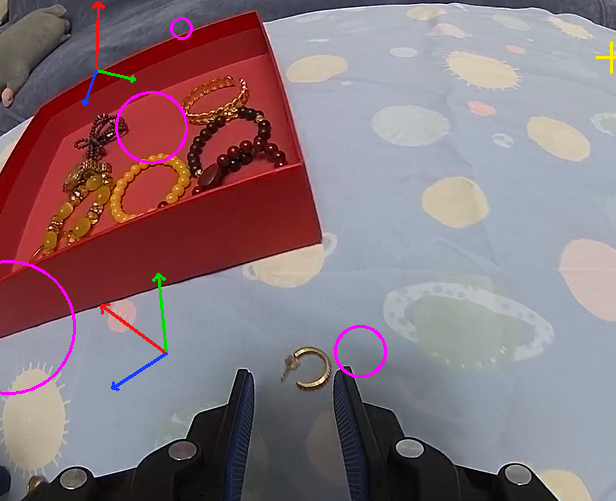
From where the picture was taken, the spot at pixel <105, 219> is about 22 centimeters away.
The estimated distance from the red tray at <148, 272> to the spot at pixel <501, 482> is 16 centimeters.
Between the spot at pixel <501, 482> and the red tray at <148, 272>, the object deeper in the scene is the red tray at <148, 272>.
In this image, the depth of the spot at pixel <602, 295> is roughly 13 centimeters.
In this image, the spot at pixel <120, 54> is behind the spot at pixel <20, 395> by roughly 57 centimeters.
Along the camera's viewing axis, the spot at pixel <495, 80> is 24 centimeters out.
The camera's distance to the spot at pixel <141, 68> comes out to 29 centimeters.
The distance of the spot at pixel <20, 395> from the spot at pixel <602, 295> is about 32 centimeters.
